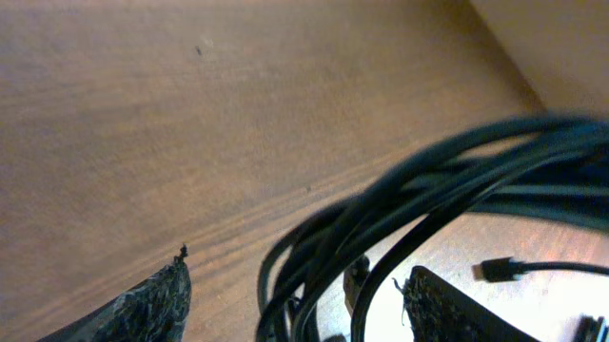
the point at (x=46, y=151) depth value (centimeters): 22.4
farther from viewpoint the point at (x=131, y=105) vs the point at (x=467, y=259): point at (x=467, y=259)
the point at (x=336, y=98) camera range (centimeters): 38.9
